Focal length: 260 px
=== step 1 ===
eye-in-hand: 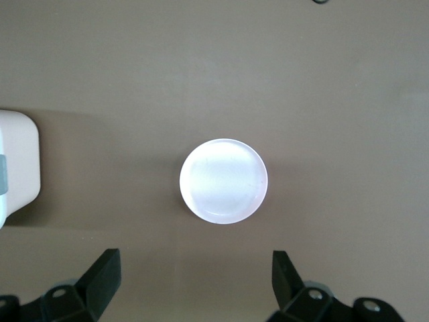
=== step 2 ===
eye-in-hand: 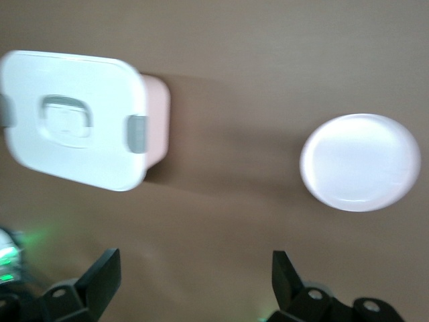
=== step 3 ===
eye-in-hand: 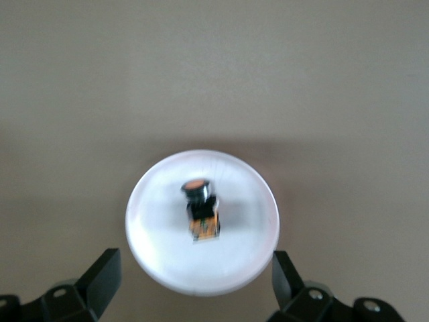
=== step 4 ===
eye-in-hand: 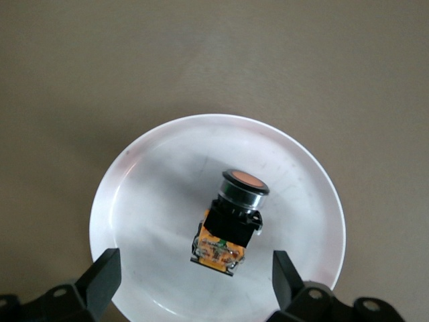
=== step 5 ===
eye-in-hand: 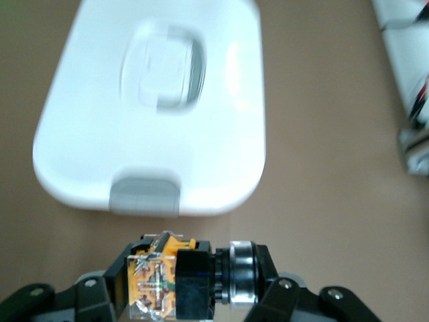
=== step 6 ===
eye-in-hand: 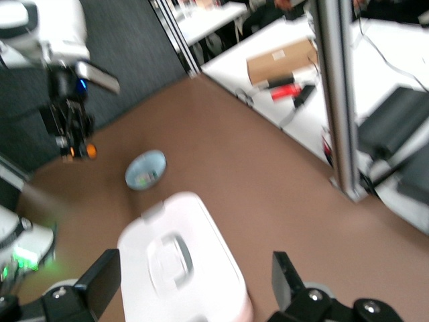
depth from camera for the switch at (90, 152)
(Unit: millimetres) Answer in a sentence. The distance between the camera and the switch at (90, 152) comes out to 538 mm.
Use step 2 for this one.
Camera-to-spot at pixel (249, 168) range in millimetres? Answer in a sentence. The distance between the camera and the spot at pixel (249, 168) comes out to 558 mm.
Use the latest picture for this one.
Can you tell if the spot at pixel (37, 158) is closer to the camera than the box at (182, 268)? nope
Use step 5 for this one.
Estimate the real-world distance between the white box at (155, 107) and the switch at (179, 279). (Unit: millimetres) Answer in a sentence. The straight-line distance between the white box at (155, 107) and the switch at (179, 279) is 207 mm.
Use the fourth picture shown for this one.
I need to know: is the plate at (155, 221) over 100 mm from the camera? yep
